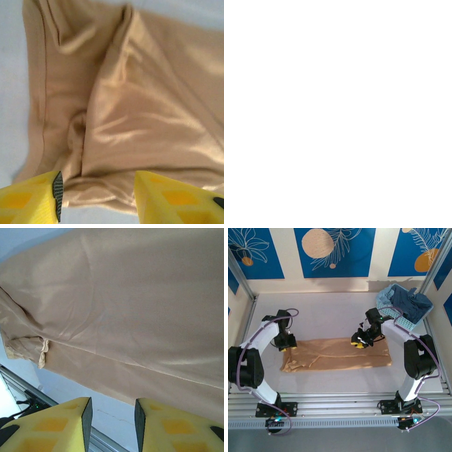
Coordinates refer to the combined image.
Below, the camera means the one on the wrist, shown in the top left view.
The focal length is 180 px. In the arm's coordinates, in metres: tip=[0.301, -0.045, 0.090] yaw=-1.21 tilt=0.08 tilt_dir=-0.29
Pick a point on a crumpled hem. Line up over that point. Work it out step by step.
Crumpled hem: at (99, 187)
Spot straight below the gripper: (93, 127)
Offset right in the image ~ 0.004 m
Offset up in the image ~ -0.056 m
Image right, in the arm's axes = (cos(yaw), sin(yaw)) = (cos(-1.21), sin(-1.21)) = (0.353, -0.936)
Image up, in the arm's axes = (-sin(yaw), cos(yaw)) = (0.936, 0.353)
Move = offset right * image right + offset up * image up = 0.004 * (0.353, -0.936) + (-0.056) * (0.936, 0.353) = (-0.051, -0.024) m
Target = tip + move = (0.301, -0.045) + (-0.051, -0.024) = (0.250, -0.069) m
Length of the move = sqrt((-0.051)**2 + (-0.024)**2) = 0.056 m
Lined up already (within 0.02 m)? 0.056 >= 0.02, so no
